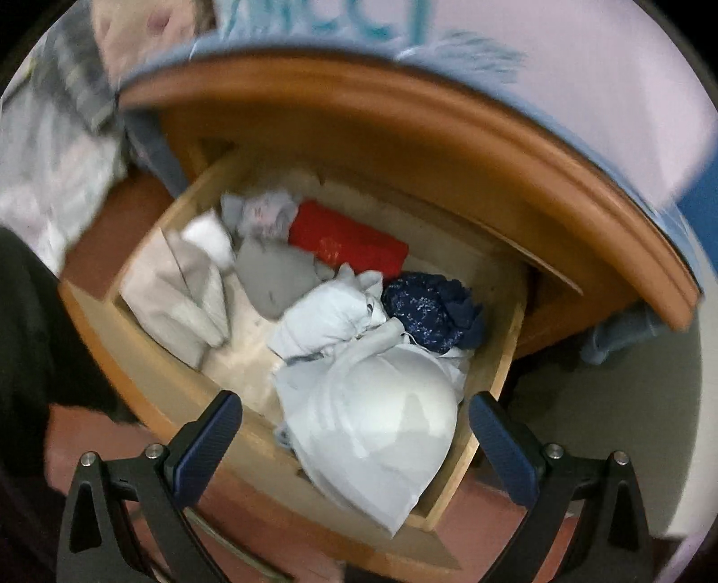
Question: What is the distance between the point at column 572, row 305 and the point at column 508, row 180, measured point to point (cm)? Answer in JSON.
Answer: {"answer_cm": 14.5}

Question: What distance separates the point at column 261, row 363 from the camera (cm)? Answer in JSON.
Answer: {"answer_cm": 26.1}

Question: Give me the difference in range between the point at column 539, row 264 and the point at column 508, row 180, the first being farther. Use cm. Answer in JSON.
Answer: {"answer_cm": 6.7}

